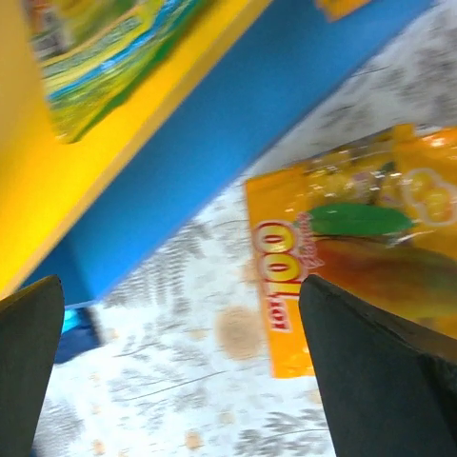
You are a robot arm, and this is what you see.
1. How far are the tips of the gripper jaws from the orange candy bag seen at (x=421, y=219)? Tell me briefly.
It measures 146 millimetres.
